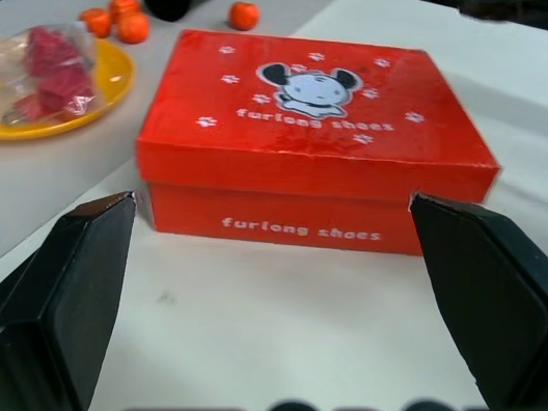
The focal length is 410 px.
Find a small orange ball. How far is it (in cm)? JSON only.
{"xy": [244, 14], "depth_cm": 54.0}
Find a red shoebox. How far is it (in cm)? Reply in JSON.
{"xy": [295, 141], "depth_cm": 24.1}
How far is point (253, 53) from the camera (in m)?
0.319
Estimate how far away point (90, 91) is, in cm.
36.9
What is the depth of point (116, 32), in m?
0.523
